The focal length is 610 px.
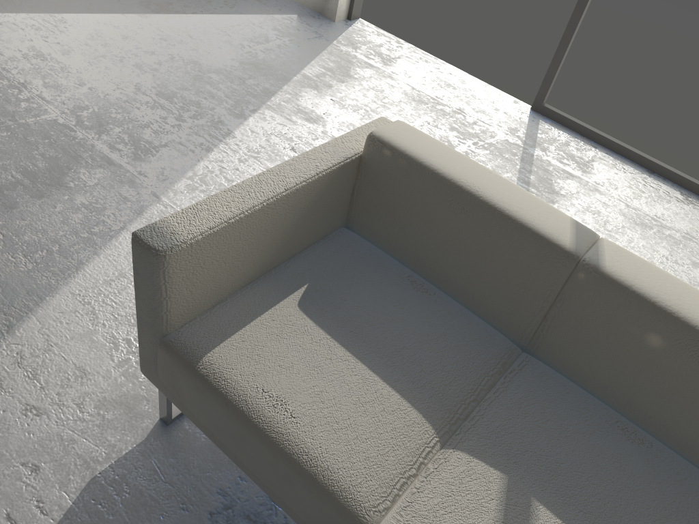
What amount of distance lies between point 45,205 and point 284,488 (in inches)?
53.9

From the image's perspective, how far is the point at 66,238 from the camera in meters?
1.90

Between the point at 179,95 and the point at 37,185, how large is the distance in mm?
824

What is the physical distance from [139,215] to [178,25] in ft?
5.11

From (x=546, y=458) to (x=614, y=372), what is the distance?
0.82 ft

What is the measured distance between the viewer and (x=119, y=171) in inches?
86.4

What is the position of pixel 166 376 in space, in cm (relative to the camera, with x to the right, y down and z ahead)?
(-39, 24, 129)

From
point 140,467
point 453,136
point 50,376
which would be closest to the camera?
point 140,467

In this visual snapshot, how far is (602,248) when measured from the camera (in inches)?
50.4

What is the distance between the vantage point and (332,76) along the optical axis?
10.1 feet

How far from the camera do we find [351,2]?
3.58m

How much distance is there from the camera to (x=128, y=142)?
7.65 feet

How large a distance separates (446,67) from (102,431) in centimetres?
271

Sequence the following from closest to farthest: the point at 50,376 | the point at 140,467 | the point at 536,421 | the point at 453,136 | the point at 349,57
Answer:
the point at 536,421, the point at 140,467, the point at 50,376, the point at 453,136, the point at 349,57

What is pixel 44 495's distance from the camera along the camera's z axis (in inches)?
52.4

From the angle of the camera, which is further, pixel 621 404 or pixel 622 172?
pixel 622 172

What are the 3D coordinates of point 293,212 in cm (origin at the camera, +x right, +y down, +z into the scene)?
(-13, -11, 138)

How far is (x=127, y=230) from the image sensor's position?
198 centimetres

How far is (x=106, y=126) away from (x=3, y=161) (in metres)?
0.41

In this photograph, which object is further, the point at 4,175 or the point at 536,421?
the point at 4,175

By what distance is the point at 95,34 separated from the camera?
115 inches

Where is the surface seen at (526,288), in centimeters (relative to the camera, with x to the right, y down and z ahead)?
(39, 6, 134)
